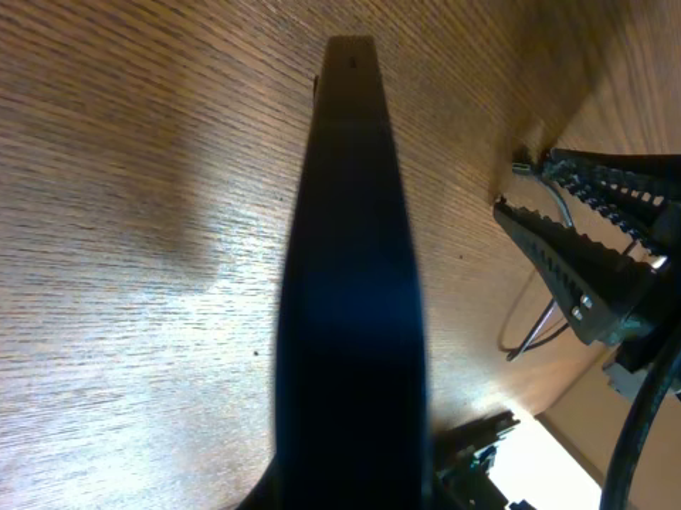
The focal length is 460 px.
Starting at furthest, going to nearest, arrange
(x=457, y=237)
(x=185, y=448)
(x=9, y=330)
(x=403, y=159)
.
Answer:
1. (x=457, y=237)
2. (x=185, y=448)
3. (x=403, y=159)
4. (x=9, y=330)

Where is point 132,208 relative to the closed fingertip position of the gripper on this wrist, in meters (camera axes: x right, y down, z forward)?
(-0.056, -0.046, 0.027)

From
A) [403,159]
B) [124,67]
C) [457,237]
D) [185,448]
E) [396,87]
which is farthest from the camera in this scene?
[457,237]

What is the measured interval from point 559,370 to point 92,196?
2.384ft

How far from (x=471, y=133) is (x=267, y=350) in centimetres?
12.5

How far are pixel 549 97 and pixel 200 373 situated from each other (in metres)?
0.19

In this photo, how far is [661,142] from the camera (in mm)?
325

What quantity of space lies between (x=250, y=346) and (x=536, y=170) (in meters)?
0.17

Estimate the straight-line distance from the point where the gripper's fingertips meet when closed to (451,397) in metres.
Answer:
0.36

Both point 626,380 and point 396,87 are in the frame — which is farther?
point 626,380

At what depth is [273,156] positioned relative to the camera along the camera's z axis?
0.450 feet

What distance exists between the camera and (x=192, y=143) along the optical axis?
4.73 inches

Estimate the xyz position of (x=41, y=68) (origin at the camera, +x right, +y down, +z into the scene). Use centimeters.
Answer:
(-5.9, -3.7, 9.2)

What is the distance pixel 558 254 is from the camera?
19.4 cm

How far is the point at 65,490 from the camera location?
0.588 feet

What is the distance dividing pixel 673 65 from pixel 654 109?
29mm

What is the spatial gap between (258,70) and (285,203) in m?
0.04

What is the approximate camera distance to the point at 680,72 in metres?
0.27

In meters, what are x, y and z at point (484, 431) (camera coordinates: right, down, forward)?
(0.190, 0.232, 0.598)

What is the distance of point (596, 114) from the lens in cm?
23.8

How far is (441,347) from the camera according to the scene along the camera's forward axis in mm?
322

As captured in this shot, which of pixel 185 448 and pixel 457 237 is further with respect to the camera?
pixel 457 237

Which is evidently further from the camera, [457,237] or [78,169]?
[457,237]

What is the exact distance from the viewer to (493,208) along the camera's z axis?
0.24 m

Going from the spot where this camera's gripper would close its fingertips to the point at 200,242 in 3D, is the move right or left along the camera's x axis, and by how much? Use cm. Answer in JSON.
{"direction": "left", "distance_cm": 4.4}

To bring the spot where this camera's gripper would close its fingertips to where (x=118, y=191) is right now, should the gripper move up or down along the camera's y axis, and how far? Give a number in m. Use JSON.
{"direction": "up", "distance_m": 0.050}

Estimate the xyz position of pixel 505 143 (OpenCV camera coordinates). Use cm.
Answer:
(7.5, -5.0, 20.6)
